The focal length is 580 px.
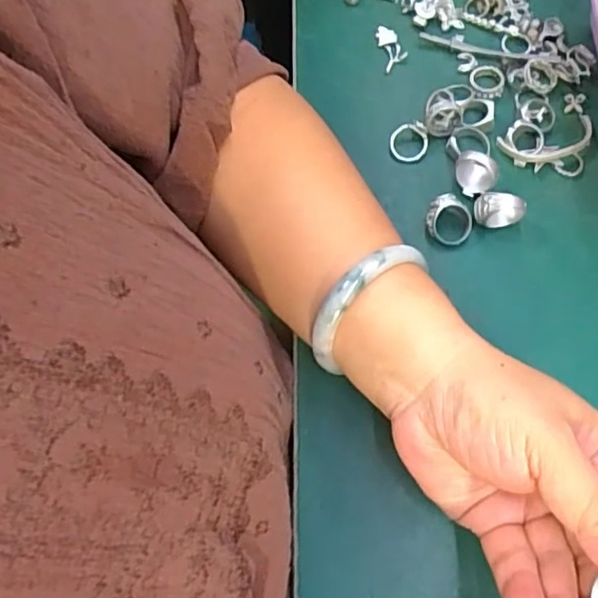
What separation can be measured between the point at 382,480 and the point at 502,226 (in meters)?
0.154

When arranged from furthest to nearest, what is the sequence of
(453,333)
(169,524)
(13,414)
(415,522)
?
(415,522), (453,333), (169,524), (13,414)

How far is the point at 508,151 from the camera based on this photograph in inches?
13.07

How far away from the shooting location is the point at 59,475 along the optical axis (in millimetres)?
178

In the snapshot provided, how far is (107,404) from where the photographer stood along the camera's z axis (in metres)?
0.185

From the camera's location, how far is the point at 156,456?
19.3 centimetres

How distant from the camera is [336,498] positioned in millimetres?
294

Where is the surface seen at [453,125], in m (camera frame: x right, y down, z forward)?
(0.098, -0.108, 0.342)

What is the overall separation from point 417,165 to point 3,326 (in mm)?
241

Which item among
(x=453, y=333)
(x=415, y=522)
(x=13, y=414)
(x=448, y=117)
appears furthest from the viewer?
(x=448, y=117)

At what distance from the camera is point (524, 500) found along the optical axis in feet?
0.746

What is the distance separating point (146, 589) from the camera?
190mm

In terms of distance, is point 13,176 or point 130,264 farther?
point 130,264

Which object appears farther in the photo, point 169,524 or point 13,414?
point 169,524

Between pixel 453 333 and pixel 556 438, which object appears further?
pixel 453 333

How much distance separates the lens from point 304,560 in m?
0.291

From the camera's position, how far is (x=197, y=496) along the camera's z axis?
0.200 metres

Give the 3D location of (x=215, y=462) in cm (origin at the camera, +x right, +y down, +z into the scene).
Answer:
(-2.3, 5.2, 20.9)

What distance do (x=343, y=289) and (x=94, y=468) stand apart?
11.0 cm

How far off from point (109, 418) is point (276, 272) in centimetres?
11.0

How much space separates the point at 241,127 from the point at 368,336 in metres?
0.117

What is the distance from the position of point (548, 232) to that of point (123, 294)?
0.237 metres

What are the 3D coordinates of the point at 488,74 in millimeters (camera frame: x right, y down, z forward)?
(125, -148, 352)
